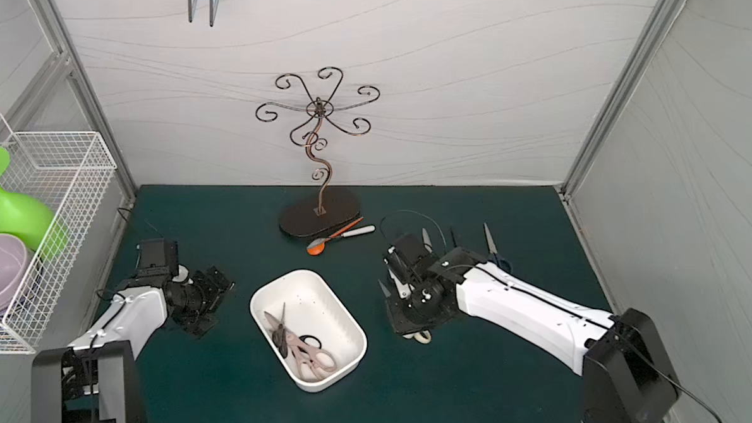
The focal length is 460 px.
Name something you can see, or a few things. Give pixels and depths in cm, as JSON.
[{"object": "blue handled scissors", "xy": [492, 247], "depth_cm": 111.5}, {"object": "orange spoon", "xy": [315, 247], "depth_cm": 110.8}, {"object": "bronze jewelry tree stand", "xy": [326, 213], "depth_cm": 116.5}, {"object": "green plastic goblet", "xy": [30, 219], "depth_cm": 64.2}]
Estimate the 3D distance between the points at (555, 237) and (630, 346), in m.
0.677
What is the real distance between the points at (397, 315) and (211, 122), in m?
0.622
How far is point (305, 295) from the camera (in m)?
1.025
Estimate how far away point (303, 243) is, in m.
1.124
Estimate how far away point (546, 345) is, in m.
0.535
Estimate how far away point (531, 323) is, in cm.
53.6
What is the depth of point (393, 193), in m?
1.230
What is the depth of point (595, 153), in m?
1.146
